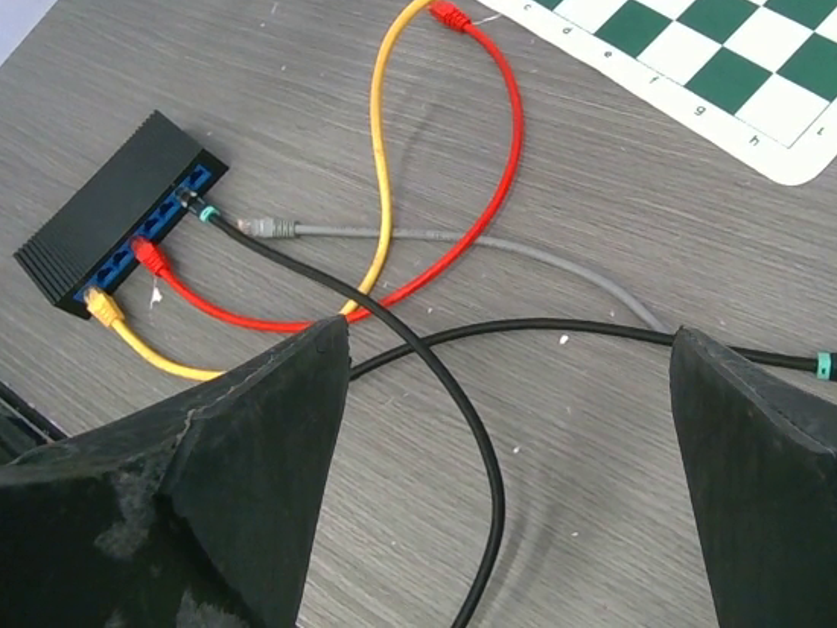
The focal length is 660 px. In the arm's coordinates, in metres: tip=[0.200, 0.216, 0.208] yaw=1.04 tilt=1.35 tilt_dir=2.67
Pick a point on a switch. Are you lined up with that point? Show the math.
Switch: at (110, 210)
Where the gripper would land, going straight down: (620, 472)
Offset right in the image: about -0.325 m
Offset up in the image: about 0.176 m
Image right, in the arm's axes = (cos(yaw), sin(yaw)) = (cos(1.04), sin(1.04)) = (0.506, 0.862)
Image up, in the arm's axes = (-sin(yaw), cos(yaw)) = (-0.862, 0.506)
Move = offset right * image right + offset up * image up = -0.325 * (0.506, 0.862) + 0.176 * (-0.862, 0.506) = (-0.316, -0.191) m
Goal = tip + move = (0.200, 0.216) + (-0.316, -0.191) = (-0.116, 0.025) m
Length of the move = sqrt((-0.316)^2 + (-0.191)^2) = 0.369 m
Lined up (within 0.02 m)? 0.369 >= 0.02, so no
